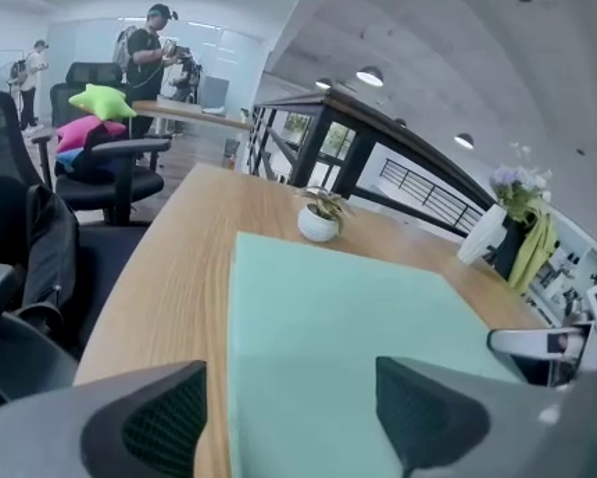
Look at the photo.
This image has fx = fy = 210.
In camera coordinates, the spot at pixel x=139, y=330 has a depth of 0.121 m.
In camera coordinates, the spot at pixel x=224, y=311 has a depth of 0.163 m.
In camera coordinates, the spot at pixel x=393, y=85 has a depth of 5.531 m.
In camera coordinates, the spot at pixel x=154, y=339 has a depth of 0.121 m.
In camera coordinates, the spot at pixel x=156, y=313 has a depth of 0.137 m.
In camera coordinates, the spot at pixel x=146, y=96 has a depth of 1.431 m.
